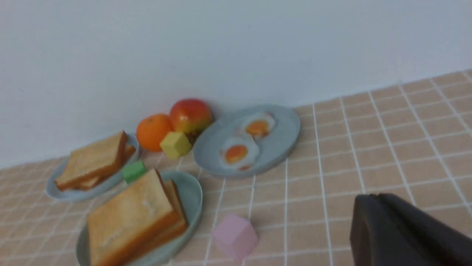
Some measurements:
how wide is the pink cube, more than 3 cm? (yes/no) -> Yes
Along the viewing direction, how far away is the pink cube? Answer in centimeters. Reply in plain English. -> The estimated depth of the pink cube from the camera is 37.1 cm.
